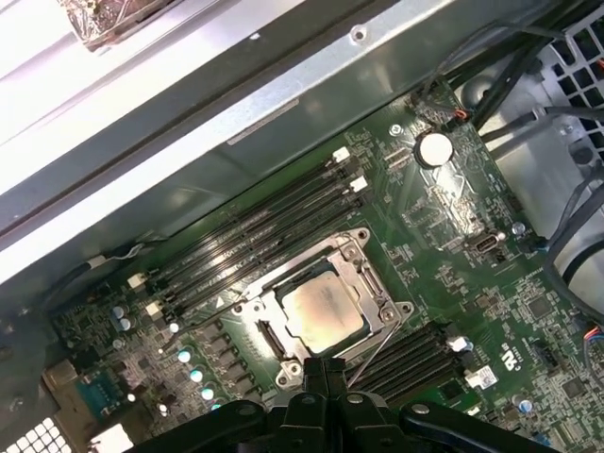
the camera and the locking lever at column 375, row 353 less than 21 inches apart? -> Yes.
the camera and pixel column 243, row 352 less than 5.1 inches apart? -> No.
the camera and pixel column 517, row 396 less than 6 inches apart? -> No.
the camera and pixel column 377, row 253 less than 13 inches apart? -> Yes.
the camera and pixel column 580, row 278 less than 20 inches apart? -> Yes.
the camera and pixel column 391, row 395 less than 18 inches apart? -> Yes.
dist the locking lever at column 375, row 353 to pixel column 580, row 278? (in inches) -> 5.9
